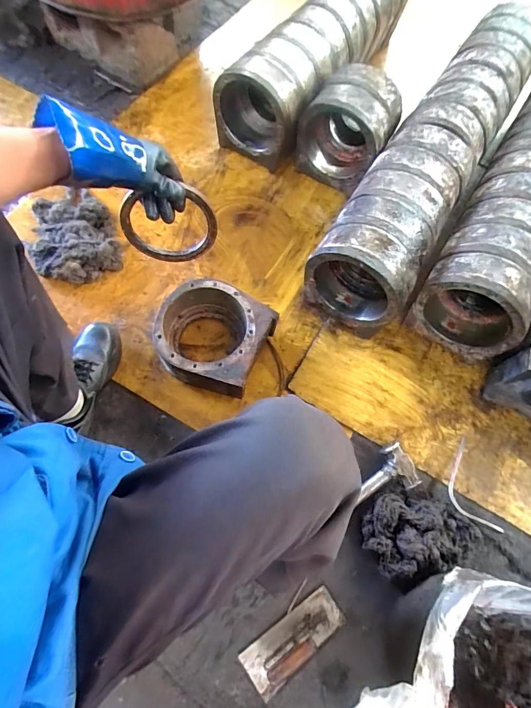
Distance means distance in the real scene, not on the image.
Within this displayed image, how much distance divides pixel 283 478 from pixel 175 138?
106.8 centimetres

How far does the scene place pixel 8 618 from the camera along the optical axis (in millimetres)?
268

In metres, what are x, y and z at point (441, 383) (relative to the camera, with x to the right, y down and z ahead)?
(0.424, 0.070, 0.911)

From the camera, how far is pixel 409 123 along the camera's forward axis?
92.0cm

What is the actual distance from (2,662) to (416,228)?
0.869 metres

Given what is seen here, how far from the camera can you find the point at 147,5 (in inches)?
35.71

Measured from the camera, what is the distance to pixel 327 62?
96.9 centimetres

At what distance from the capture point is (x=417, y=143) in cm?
86.7

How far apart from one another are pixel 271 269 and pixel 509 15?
94.5 centimetres

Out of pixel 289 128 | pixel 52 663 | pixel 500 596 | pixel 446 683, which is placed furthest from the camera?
pixel 289 128

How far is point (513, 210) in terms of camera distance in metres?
0.807

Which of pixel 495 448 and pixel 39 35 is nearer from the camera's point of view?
pixel 495 448

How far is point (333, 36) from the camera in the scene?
0.947m

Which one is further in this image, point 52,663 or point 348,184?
point 348,184

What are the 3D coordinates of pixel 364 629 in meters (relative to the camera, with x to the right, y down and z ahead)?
(0.189, 0.525, 0.724)

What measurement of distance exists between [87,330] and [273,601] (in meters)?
0.668

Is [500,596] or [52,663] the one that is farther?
[500,596]

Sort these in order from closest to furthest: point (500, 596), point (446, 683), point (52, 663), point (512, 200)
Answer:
point (52, 663), point (446, 683), point (500, 596), point (512, 200)

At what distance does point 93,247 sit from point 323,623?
0.929 meters

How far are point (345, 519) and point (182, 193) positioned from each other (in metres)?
0.497

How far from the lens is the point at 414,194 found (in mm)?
819

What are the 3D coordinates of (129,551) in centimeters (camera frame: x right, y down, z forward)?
(-12.0, 17.5, 33.5)

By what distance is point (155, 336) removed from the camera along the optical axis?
0.784 meters
